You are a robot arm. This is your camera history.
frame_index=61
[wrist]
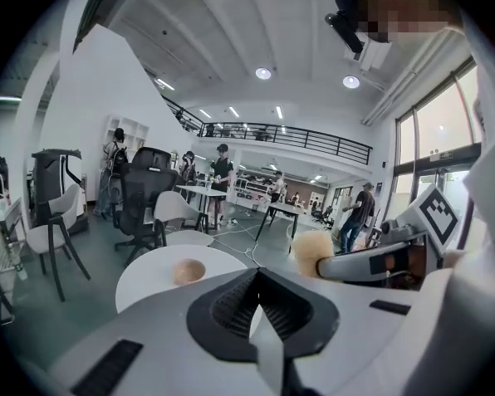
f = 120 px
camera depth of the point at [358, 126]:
11 feet.
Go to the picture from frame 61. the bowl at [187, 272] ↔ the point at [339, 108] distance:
18 feet.
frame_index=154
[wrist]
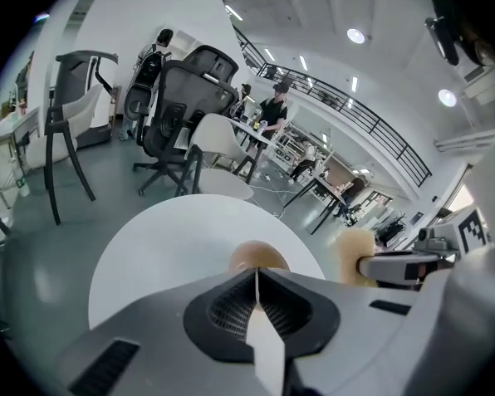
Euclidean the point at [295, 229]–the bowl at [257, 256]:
6 feet.
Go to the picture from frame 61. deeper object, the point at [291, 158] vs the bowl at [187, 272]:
The point at [291, 158].
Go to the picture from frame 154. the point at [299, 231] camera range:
6 feet.
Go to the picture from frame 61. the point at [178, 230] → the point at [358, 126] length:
20 feet.
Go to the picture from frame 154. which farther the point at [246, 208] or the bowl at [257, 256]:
The point at [246, 208].
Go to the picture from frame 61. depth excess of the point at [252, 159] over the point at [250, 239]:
10 feet.
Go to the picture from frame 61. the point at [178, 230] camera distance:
6 feet.
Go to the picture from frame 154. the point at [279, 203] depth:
7 feet.
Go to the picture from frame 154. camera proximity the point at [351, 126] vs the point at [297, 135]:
The point at [351, 126].
